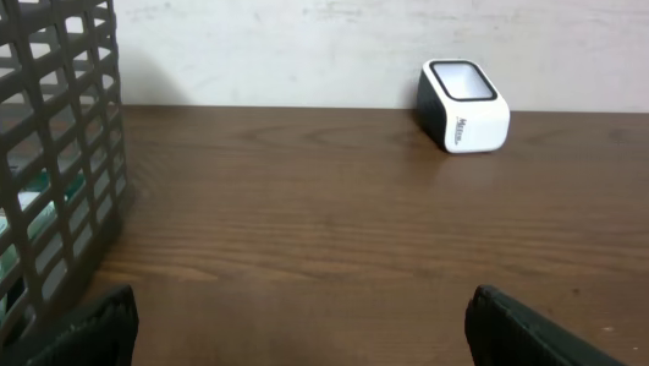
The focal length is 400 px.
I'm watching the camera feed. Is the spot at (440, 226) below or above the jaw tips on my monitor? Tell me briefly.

The spot at (440, 226) appears above the jaw tips in the image.

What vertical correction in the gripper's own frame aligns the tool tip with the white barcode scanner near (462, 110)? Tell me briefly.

Move 8 cm down.

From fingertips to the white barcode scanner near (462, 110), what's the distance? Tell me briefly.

Something like 45 cm.

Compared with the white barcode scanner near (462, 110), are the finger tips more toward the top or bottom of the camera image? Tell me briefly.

The finger tips are nearer the bottom of the camera image than the white barcode scanner near (462, 110).

